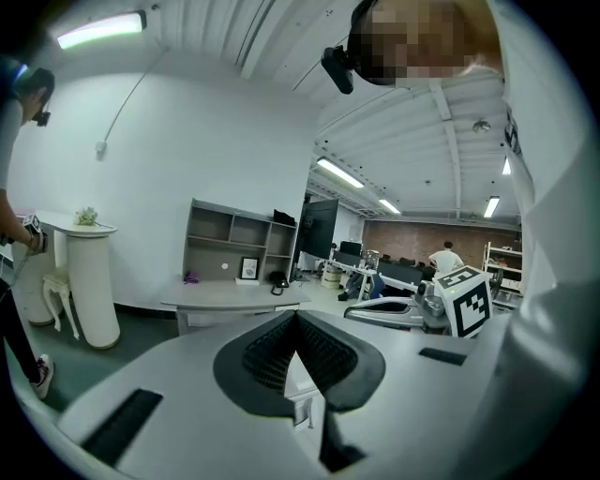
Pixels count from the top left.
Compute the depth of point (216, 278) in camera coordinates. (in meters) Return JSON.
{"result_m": 1.08}
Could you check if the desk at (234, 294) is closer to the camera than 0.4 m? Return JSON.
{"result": false}
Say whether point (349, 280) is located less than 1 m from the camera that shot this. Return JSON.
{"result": false}
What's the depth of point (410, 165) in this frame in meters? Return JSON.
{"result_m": 2.08}
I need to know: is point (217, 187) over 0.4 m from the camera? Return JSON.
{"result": true}
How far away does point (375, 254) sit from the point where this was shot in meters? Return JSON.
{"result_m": 2.83}
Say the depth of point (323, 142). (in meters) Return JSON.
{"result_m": 2.23}
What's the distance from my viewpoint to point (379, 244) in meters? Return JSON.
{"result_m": 5.03}
